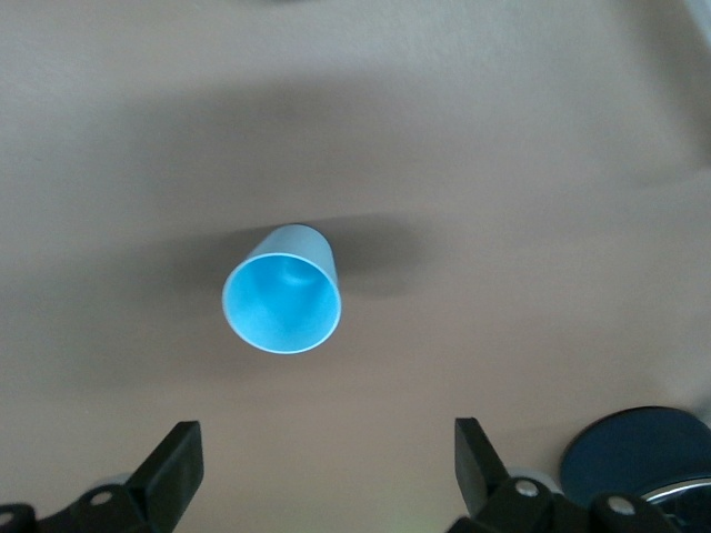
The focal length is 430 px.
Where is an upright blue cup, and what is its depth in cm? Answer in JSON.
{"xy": [282, 292], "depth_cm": 34.9}
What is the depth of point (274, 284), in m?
0.35
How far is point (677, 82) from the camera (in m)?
0.29
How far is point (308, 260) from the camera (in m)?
0.27
